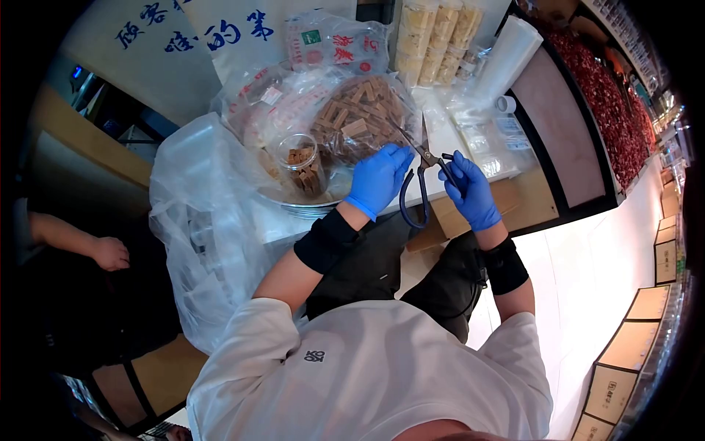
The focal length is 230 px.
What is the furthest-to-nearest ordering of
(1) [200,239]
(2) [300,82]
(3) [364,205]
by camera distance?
(2) [300,82] → (1) [200,239] → (3) [364,205]

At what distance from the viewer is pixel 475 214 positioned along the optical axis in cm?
35.8

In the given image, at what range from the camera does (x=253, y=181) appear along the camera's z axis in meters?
0.399

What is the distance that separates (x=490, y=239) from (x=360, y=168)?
0.267 m

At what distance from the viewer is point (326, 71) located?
534mm

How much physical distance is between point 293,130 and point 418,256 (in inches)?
31.17

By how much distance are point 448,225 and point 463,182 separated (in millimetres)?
249

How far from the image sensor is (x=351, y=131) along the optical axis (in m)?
0.397

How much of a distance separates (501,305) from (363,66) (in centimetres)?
65.7

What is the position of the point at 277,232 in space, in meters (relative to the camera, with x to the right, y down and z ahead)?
(-0.174, 0.030, 0.472)

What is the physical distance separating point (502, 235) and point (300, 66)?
640 mm

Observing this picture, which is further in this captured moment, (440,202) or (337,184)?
(440,202)

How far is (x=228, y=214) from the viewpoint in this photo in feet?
1.305

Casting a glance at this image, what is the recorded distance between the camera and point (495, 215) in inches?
13.34

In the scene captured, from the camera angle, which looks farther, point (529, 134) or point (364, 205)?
point (529, 134)

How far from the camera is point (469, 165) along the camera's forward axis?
32.9 cm

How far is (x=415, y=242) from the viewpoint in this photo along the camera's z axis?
1.020 metres

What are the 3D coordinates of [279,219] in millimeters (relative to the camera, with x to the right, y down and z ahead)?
(-166, 2, 469)

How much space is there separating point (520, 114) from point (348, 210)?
24.74 inches

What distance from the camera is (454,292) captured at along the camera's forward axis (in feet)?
1.678

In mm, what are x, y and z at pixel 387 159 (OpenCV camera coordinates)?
(46, -89, 327)

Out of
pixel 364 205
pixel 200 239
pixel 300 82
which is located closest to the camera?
pixel 364 205
